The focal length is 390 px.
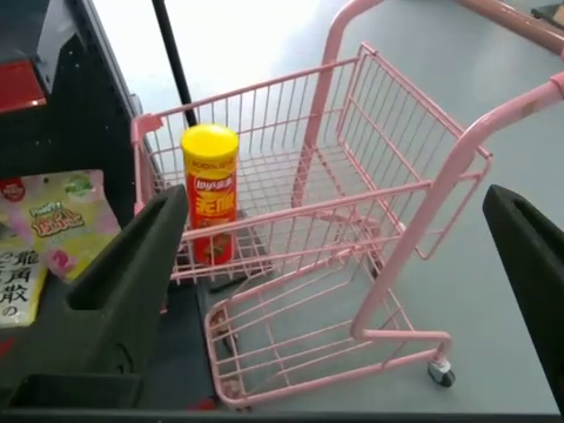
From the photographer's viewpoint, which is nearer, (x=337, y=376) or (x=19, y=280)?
(x=19, y=280)

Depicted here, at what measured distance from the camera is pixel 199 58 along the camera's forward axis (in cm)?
237.0

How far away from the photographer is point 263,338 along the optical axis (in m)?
1.110

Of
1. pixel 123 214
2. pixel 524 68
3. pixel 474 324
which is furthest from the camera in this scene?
pixel 524 68

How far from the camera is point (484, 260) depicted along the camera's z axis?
4.354 feet

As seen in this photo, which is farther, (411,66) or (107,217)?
(411,66)

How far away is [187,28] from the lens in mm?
2595

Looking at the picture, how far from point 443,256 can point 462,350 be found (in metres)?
0.333

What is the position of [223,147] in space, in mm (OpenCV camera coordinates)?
(-70, -78, 475)

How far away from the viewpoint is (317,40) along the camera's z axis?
249.0 centimetres

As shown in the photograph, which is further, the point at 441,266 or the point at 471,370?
the point at 441,266

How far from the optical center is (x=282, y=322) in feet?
3.815

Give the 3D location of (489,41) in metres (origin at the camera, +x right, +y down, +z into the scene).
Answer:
(1.356, -1.111, 2.434)

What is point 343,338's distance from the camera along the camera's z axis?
1121mm

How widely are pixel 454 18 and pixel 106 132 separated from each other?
107.05 inches

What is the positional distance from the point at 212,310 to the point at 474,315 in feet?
2.696

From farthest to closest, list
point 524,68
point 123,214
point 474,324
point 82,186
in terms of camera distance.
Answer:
point 524,68 > point 474,324 > point 123,214 > point 82,186

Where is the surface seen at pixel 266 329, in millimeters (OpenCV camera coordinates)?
(-46, 348, 1133)

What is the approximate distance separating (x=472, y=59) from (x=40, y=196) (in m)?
2.476

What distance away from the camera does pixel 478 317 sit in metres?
1.194

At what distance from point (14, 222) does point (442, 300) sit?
116.1 centimetres

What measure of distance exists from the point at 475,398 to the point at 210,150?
103.3 centimetres

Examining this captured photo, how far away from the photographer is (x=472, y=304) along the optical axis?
1224 millimetres
